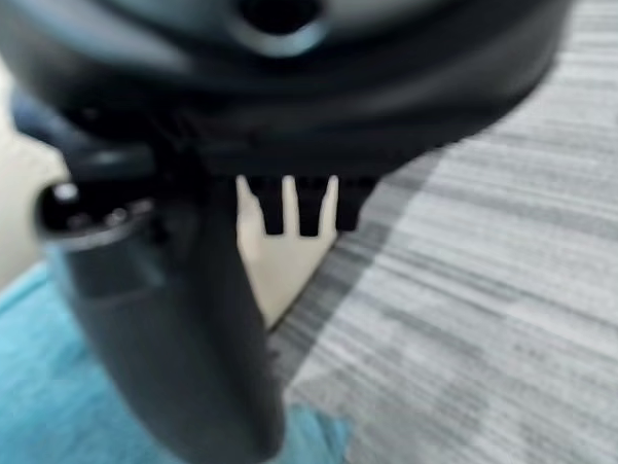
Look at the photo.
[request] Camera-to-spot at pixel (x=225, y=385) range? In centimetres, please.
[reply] About 7.1 centimeters.
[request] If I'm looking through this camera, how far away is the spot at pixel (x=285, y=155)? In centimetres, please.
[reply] I'd estimate 6.2 centimeters.
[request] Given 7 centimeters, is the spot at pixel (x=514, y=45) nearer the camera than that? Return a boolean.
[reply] True
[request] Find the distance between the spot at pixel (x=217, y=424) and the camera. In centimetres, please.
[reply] About 7.4 centimeters from the camera.
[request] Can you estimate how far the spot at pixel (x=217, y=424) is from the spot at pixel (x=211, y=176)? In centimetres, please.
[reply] 6.0 centimeters or so.
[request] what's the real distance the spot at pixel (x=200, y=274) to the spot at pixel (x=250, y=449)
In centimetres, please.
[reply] The distance is about 5.4 centimeters.
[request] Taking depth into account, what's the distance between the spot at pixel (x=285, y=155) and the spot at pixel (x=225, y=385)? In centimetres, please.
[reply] It comes to 5.4 centimeters.
